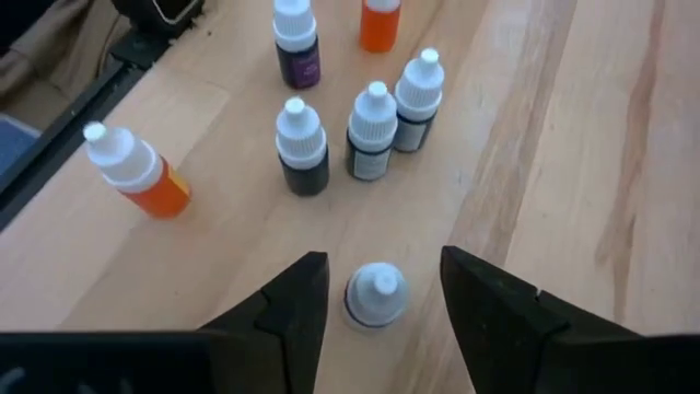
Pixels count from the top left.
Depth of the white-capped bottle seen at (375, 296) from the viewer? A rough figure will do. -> 9 centimeters
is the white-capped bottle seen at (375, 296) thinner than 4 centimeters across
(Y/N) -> Y
